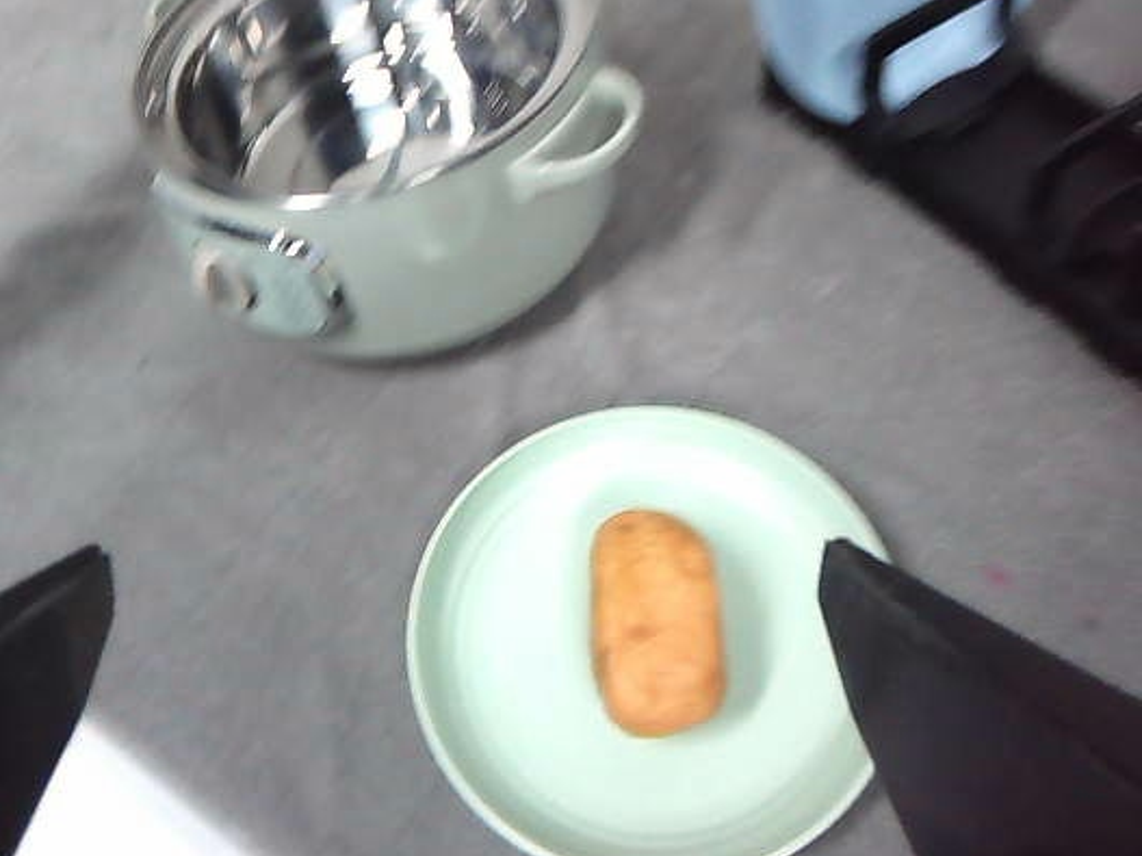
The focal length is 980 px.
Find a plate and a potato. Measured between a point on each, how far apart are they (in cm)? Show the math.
Plate: at (492, 692), depth ≈ 41.9 cm
Potato: at (659, 623), depth ≈ 38.3 cm
Difference across the image ≈ 7.6 cm
Depth difference = 41.9 - 38.3 = 3.6 cm
Straight-line distance = sqrt(difference across the image^2 + depth difference^2) = sqrt(7.6^2 + 3.6^2) = 8.4 cm
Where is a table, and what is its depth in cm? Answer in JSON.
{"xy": [839, 321], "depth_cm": 50.3}
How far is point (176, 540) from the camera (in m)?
0.50
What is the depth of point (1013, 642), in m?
0.10
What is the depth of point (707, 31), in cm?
65.8
